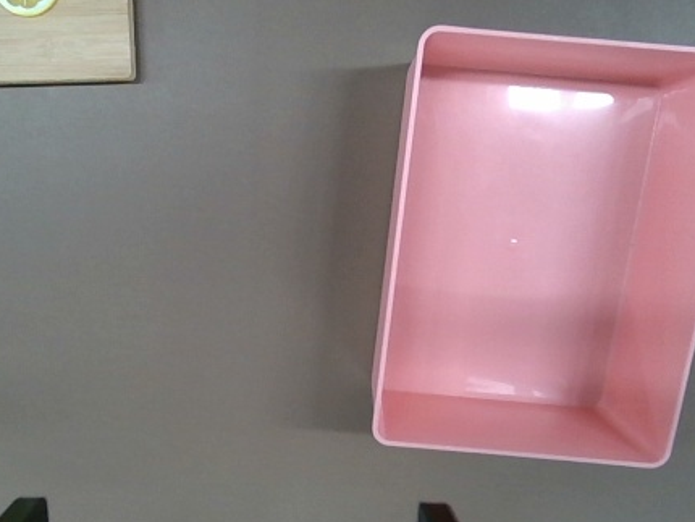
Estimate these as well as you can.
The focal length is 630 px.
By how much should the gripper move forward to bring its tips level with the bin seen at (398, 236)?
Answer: 0.325 m
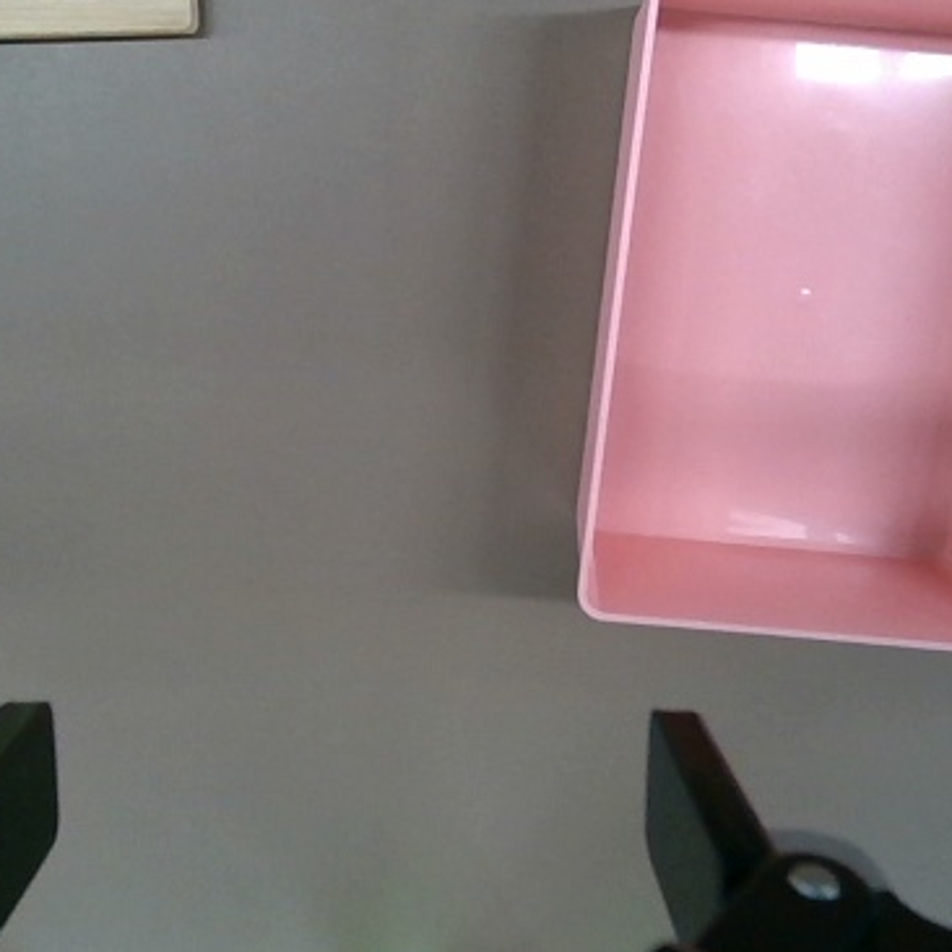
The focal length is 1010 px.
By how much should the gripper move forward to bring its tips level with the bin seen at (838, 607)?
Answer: 0.351 m
